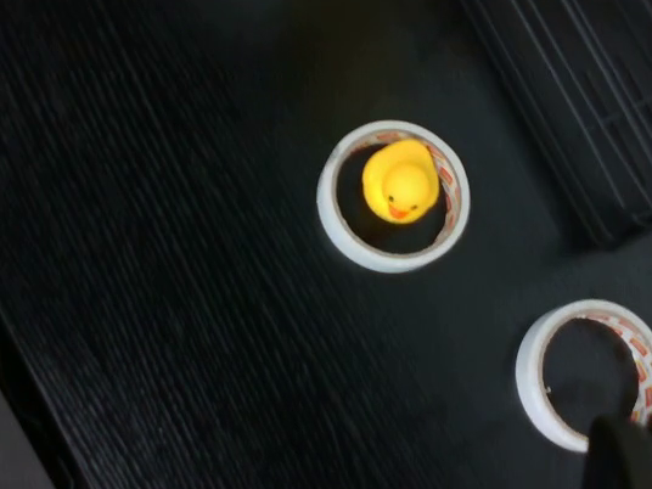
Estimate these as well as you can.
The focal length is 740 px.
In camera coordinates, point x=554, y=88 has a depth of 497mm.
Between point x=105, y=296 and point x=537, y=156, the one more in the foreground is point x=105, y=296.
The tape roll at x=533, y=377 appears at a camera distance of 449mm.
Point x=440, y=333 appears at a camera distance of 463mm.
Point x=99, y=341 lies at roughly 419mm from the camera.
